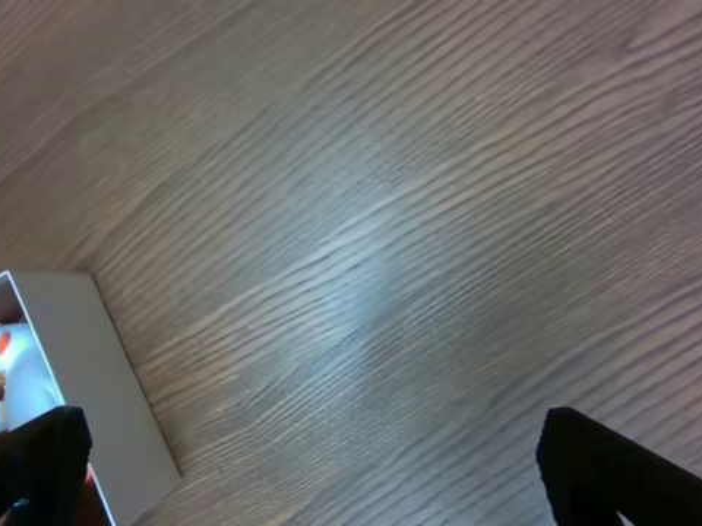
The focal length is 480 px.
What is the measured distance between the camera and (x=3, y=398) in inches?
13.17

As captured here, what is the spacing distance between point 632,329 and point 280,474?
280 millimetres

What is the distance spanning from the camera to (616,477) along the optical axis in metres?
0.075

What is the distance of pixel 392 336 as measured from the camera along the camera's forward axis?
14.43 inches

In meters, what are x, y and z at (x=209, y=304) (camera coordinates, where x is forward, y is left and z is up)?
(0.383, 0.117, -0.034)

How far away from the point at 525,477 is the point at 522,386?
64 mm

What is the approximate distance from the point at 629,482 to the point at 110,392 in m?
0.356

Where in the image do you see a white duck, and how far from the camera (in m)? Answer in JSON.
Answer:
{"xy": [15, 383], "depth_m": 0.322}

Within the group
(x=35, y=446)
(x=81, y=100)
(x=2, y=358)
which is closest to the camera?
(x=35, y=446)

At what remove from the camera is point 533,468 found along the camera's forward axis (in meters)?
0.351

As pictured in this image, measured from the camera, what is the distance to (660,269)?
0.351 m

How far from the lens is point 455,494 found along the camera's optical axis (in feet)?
1.166

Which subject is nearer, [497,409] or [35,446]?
[35,446]

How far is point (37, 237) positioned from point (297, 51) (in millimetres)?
284

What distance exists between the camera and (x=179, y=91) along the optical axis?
1.302 ft

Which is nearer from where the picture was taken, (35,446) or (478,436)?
(35,446)

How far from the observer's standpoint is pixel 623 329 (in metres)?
0.351

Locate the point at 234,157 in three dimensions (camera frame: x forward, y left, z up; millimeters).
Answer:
(388, 97, 89)
